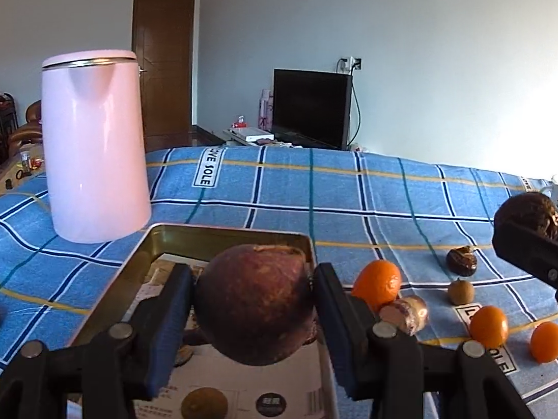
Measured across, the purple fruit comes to 4.4 centimeters.
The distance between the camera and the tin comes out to 25.4 centimeters.
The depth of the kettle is 30.2 centimeters.
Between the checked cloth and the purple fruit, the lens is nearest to the purple fruit.
